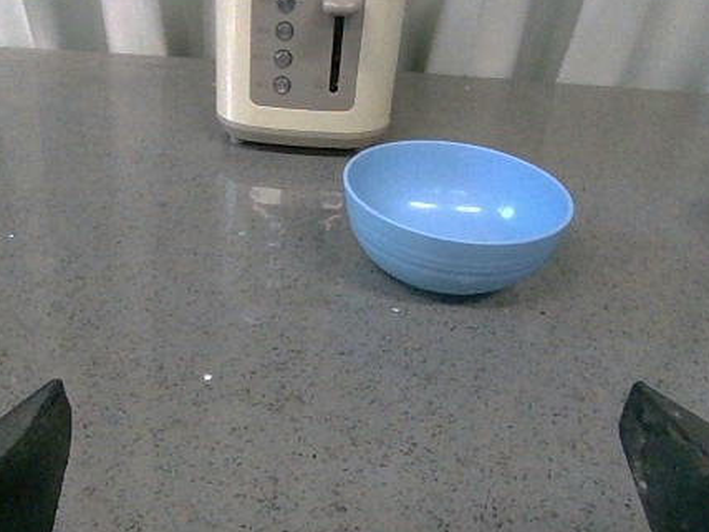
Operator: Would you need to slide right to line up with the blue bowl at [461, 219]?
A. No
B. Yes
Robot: B.
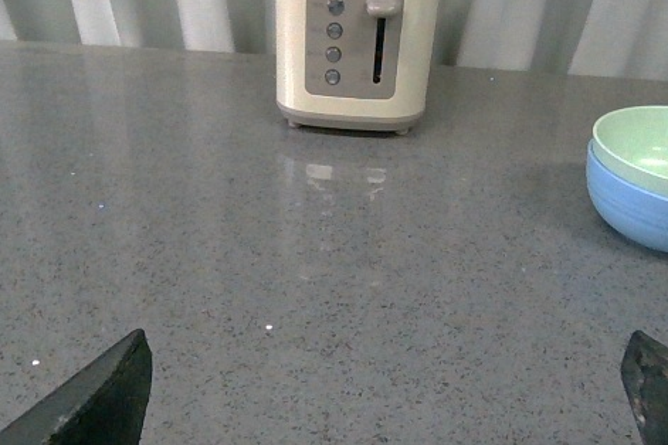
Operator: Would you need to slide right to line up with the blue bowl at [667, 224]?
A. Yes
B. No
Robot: A.
